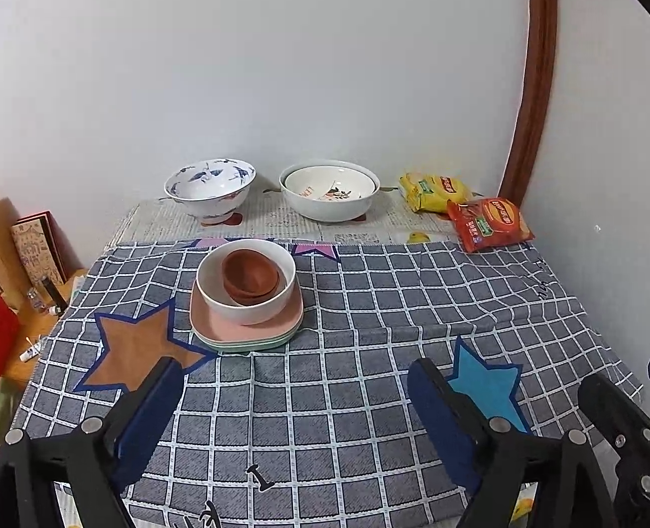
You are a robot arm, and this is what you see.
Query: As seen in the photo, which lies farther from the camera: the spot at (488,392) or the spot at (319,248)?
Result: The farther one is the spot at (319,248).
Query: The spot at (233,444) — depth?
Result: 26.5 cm from the camera.
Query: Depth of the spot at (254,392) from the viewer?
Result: Approximately 31.4 cm.
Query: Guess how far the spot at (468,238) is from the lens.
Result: About 53.1 cm.
